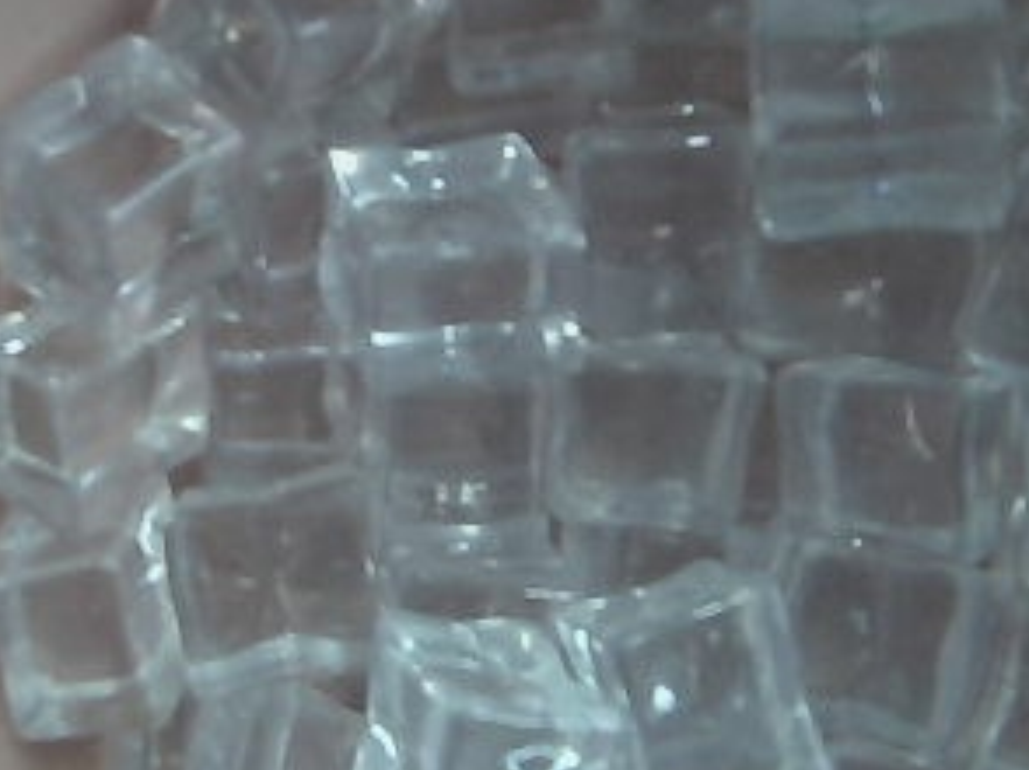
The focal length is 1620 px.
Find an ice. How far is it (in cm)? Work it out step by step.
Location: (75, 614)
Edges: (65, 532), (87, 733)
Span in pixels = sqrt((87 - 65)^2 + (733 - 532)^2) = 202 px
True span ≈ 2.4 cm
Distance from the camera = focal length * true span / span in pixels = 1620 * 2.4 / 202 = 19.2 cm
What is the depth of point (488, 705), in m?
0.18
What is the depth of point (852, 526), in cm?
17.7
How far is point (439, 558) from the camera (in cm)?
18.3
